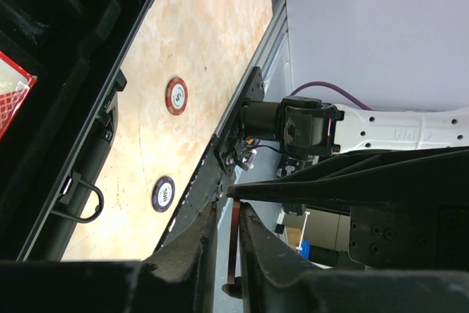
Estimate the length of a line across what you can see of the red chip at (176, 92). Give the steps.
Actual size ≈ 3.9 cm
Edges: (176, 77), (176, 114)
Size in pixels = 114 − 77 = 37 px
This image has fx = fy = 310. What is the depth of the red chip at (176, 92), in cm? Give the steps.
Depth = focal length × actual size / size in pixels = 310 × 3.9 / 37 = 32.7 cm
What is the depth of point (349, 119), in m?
0.420
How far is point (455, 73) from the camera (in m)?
0.631
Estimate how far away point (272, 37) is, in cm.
60.6
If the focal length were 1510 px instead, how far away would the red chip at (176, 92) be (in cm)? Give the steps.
Depth = focal length × actual size / size in pixels = 1510 × 3.9 / 37 = 159.2 cm
